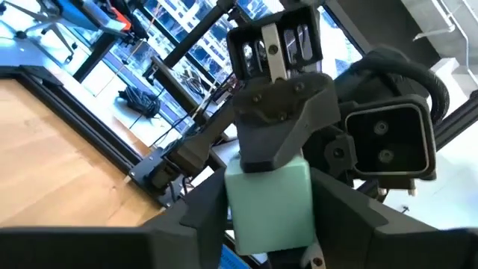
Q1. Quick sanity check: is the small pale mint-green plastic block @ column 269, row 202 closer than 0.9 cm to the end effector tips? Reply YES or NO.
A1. NO.

